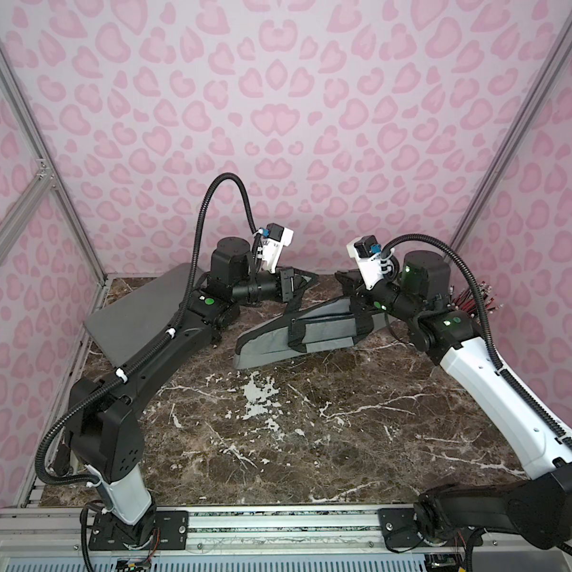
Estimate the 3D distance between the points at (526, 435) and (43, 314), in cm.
105.4
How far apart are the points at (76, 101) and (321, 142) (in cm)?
60.7
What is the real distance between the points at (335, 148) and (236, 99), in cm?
28.4
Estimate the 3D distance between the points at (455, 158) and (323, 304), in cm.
58.9
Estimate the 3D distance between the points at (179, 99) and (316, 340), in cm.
65.7
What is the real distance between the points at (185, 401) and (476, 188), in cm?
101.5
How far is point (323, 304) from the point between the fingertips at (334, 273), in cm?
7.0
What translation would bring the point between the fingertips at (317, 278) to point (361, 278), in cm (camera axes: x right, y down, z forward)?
6.7, 0.6, -6.9
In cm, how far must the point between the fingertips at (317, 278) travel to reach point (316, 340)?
14.8
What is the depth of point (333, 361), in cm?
101.6
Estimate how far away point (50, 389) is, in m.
0.993
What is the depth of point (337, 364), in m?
1.011
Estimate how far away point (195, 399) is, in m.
0.949
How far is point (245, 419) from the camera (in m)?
0.911
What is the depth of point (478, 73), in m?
0.807
